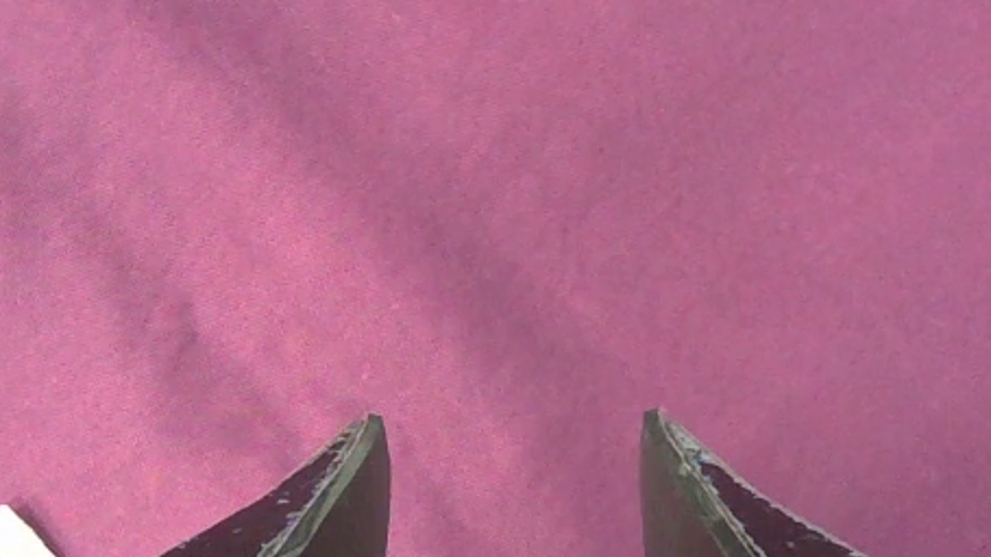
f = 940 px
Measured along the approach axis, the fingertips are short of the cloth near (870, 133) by 3.9 in.
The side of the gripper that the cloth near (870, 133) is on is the right.
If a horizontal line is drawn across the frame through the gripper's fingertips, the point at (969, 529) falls below it.
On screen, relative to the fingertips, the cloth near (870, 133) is higher.
